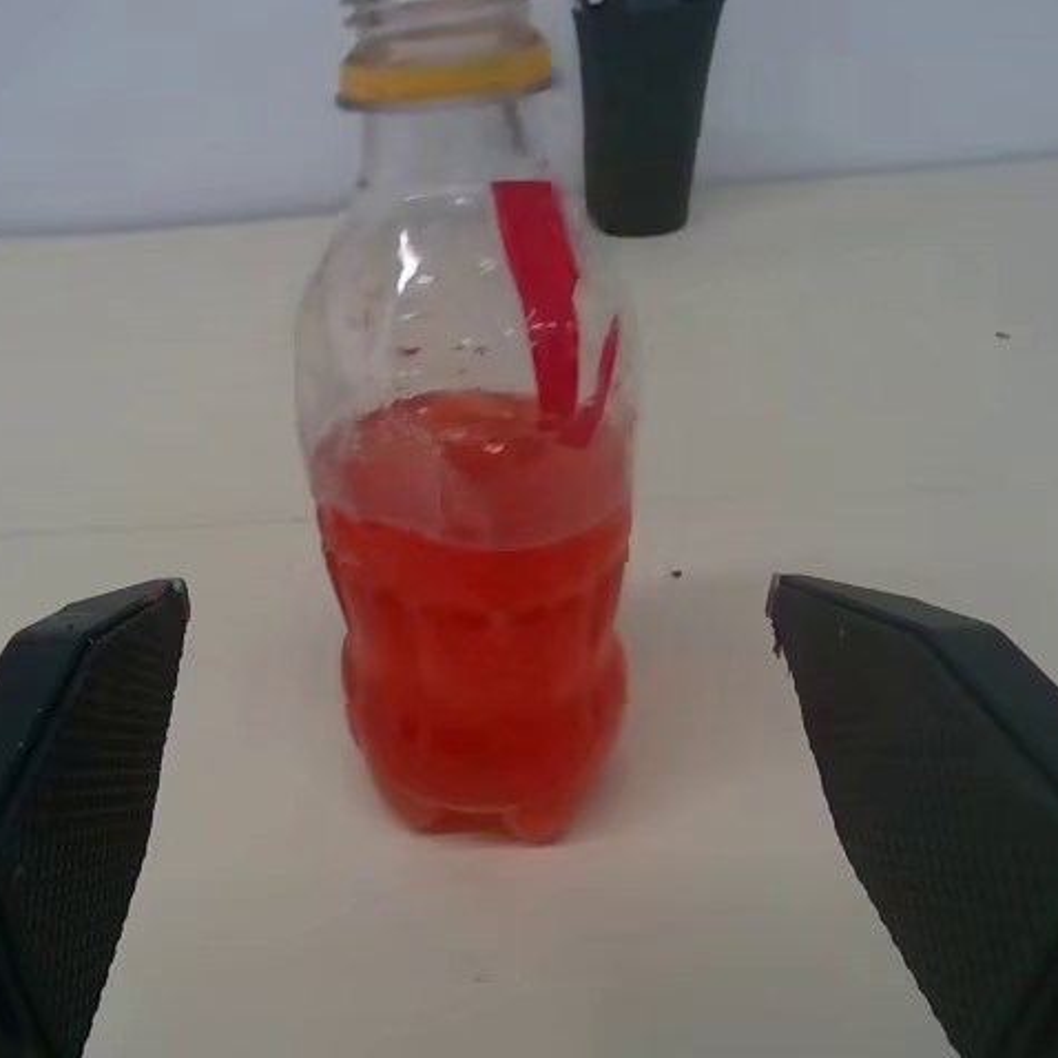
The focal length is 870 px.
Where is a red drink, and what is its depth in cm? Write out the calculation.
Position in the image: (445, 682)
Opposite edges: (346, 616), (614, 616)
Size in the image = 614 - 346 = 268 px
Physical size ≈ 5.3 cm
Depth = focal length · physical size / size in the image = 870 · 5.3 / 268 = 17.2 cm
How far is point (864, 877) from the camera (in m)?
0.081
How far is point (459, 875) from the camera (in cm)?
18.1
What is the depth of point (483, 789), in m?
0.174
